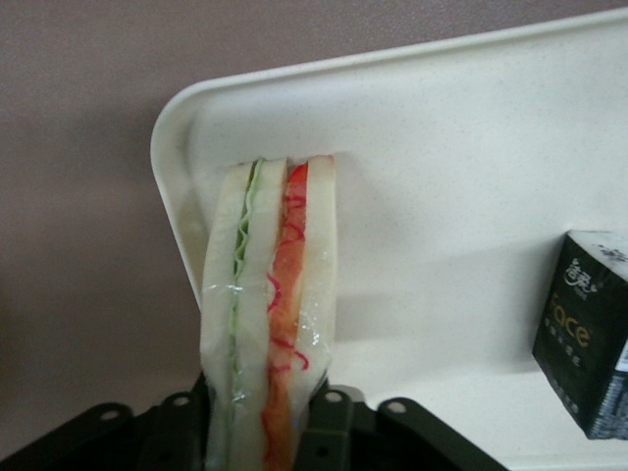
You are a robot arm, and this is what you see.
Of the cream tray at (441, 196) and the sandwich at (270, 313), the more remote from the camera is the cream tray.
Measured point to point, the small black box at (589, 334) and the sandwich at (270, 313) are 13 centimeters apart.
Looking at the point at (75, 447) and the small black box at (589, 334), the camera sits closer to the point at (75, 447).
